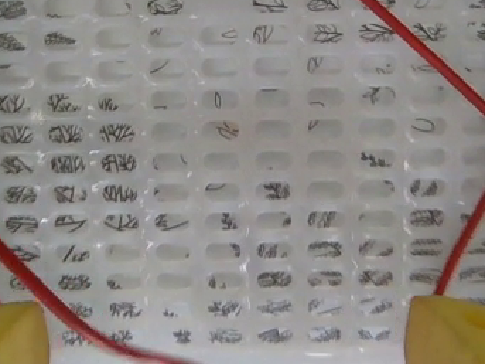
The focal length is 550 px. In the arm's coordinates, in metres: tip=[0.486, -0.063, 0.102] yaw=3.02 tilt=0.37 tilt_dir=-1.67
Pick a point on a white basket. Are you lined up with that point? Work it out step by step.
White basket: at (234, 170)
Going straight down, the gripper lands at: (226, 212)
Error right in the image ≈ 0.002 m
Error up in the image ≈ 0.013 m
Image right, in the arm's axes = (cos(yaw), sin(yaw)) = (cos(3.02), sin(3.02)) = (-0.993, 0.121)
Image up, in the arm's axes = (-sin(yaw), cos(yaw)) = (-0.121, -0.993)
Move = error right × image right + error up × image up = 0.002 × (-0.993, 0.121) + 0.013 × (-0.121, -0.993) = (-0.004, -0.013) m
New position = tip + move = (0.486, -0.063) + (-0.004, -0.013) = (0.482, -0.076) m
Distance to move = √((-0.004)² + (-0.013)²) = 0.014 m
Lined up (within 0.02 m)? 0.014 < 0.02, so yes
